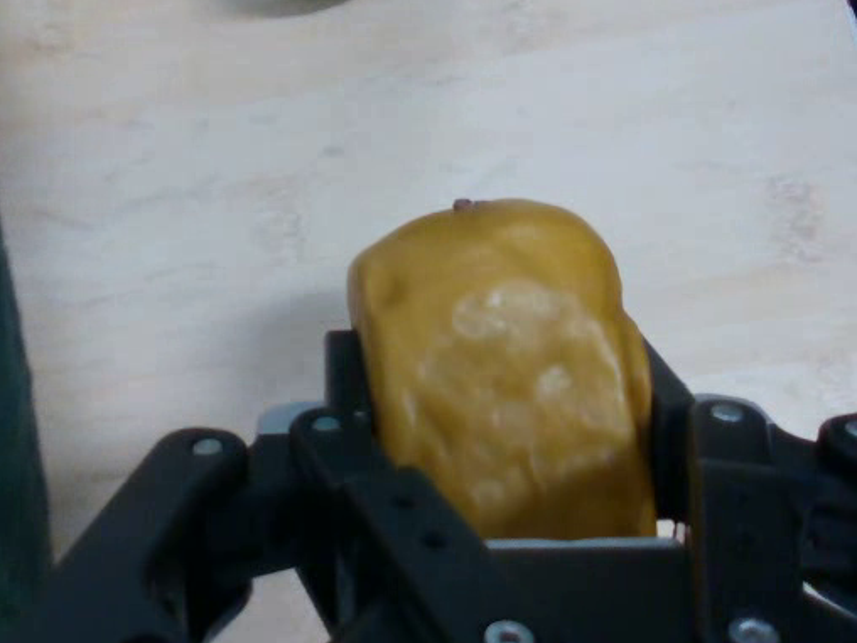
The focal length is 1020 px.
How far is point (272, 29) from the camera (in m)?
0.29
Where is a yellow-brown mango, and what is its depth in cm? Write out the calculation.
Pixel: (503, 351)
Opposite edges: (368, 376), (647, 365)
Size in pixels = √((647 − 368)² + (376 − 365)²) = 279 px
Physical size ≈ 4.5 cm
Depth = focal length × physical size / size in pixels = 1020 × 4.5 / 279 = 16.5 cm
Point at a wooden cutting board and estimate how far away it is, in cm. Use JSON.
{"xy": [198, 198], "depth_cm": 27.9}
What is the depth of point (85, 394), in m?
0.27
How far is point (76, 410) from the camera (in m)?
0.27
